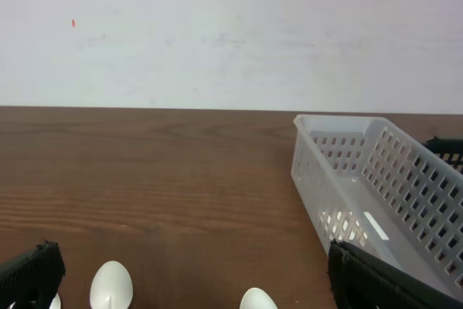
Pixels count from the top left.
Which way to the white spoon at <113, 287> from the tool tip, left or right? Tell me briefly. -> For the white spoon at <113, 287>, it's left.
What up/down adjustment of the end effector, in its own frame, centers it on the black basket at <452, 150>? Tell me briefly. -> Go 73 mm down.
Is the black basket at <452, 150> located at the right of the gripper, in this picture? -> yes
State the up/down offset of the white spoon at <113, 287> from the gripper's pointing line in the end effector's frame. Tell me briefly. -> Jog 148 mm down.
